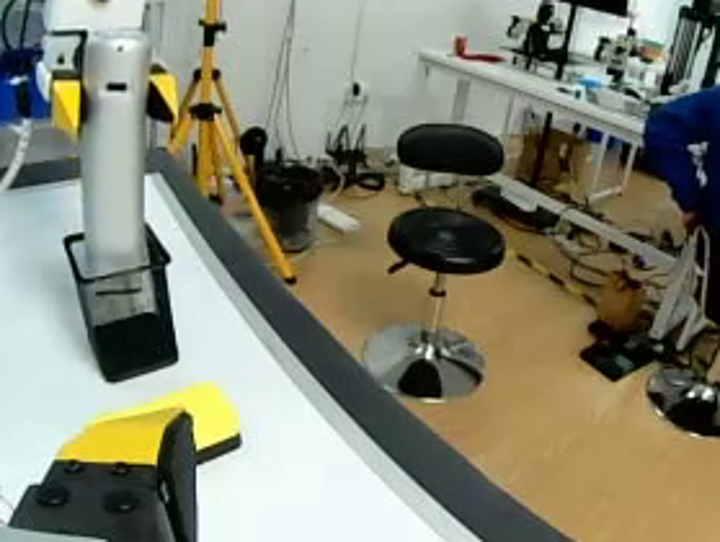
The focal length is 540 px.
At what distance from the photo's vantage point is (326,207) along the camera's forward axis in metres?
2.484

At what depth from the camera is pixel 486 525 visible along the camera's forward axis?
0.329 meters

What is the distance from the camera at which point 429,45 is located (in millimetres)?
3192

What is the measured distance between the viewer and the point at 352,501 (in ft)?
1.129

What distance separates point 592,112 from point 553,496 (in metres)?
1.318

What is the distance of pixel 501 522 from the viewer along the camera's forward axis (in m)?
0.331

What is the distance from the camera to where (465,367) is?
1.662m

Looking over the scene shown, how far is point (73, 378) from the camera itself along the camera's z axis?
1.342ft

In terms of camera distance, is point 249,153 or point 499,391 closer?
point 499,391

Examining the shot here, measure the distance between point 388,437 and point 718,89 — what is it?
4.303ft

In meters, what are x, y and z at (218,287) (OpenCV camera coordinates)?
(-0.146, 0.020, 0.547)

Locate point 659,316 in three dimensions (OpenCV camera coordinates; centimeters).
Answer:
(106.0, 19.2, 174.8)

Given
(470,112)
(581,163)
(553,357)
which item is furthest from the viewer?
(470,112)

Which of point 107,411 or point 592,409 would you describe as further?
point 592,409

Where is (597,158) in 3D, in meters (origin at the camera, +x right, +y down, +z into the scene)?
(1.354, -0.635, 2.862)

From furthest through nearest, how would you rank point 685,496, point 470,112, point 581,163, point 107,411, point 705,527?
point 470,112
point 581,163
point 685,496
point 705,527
point 107,411

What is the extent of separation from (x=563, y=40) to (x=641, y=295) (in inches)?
52.15

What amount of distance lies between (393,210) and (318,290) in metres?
0.812

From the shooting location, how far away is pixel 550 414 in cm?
151.1

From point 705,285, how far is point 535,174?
183.4 cm

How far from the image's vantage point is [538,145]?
10.063ft

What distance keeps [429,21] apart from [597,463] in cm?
273.7

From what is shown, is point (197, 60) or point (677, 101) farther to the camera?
point (197, 60)
